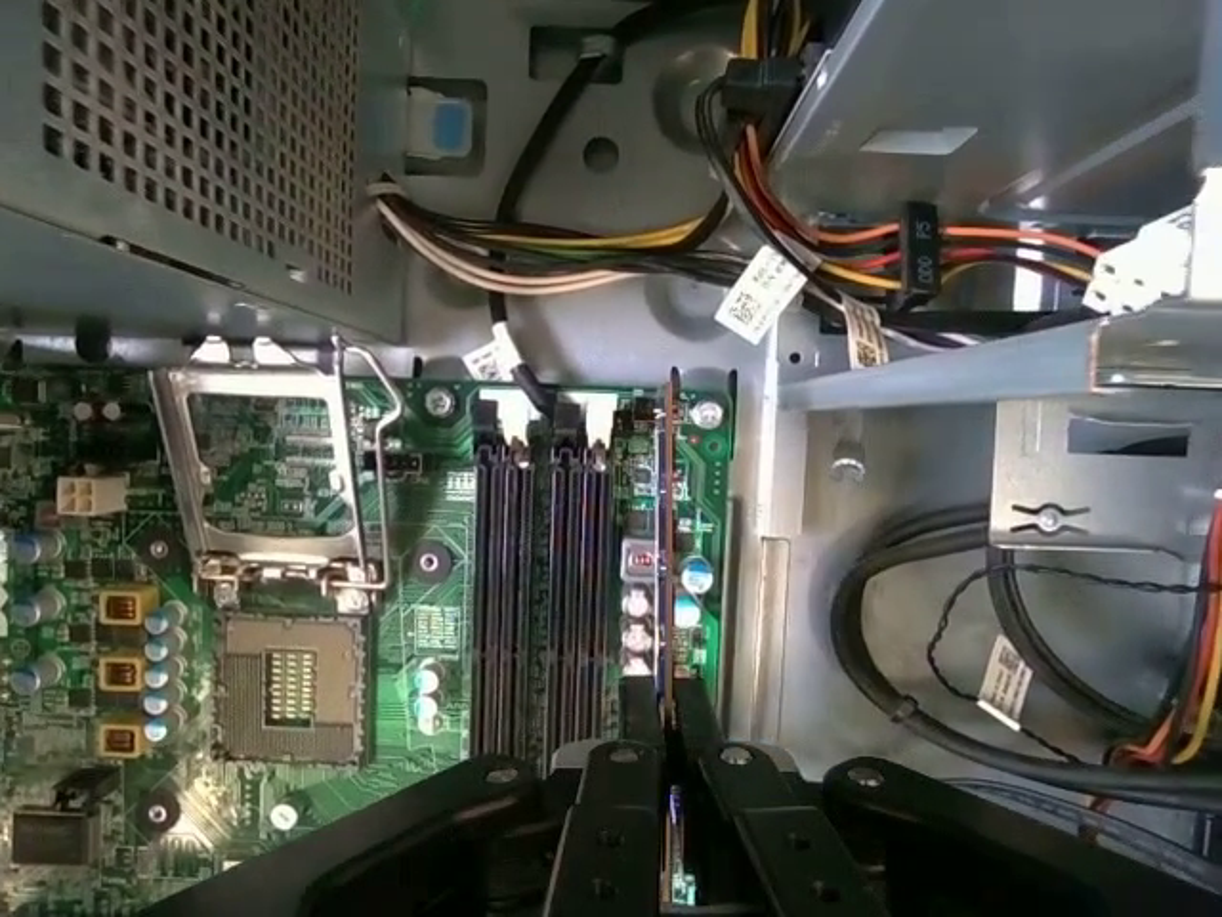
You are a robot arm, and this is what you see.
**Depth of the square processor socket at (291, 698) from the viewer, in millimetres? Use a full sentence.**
The camera is separated from the square processor socket at (291, 698) by 207 millimetres.

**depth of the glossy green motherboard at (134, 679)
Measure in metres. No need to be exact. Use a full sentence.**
The glossy green motherboard at (134, 679) lies at roughly 0.20 metres from the camera.

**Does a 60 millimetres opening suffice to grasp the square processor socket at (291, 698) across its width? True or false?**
true

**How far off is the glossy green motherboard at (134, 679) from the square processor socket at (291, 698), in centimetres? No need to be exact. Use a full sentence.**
Measured in 3D, the distance from the square processor socket at (291, 698) to the glossy green motherboard at (134, 679) is 4 centimetres.

